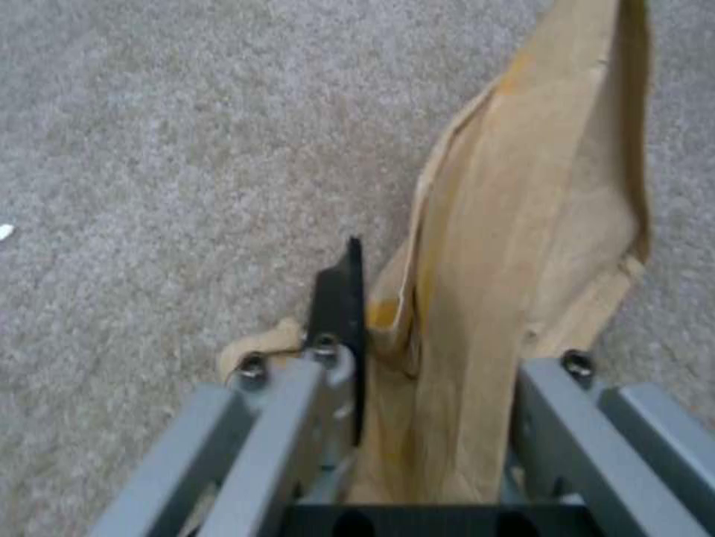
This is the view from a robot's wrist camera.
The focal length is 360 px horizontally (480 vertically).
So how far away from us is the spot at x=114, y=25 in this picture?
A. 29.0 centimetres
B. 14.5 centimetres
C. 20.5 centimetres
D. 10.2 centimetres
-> C
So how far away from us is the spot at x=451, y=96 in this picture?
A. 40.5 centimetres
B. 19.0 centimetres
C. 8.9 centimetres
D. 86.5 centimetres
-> B
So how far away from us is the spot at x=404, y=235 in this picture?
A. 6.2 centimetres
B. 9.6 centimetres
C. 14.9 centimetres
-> C
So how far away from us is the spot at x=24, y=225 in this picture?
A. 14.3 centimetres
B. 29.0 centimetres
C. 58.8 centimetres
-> A
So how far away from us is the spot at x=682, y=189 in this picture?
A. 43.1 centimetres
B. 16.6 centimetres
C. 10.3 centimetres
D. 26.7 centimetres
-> B
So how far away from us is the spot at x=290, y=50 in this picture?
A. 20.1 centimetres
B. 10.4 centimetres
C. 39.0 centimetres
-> A
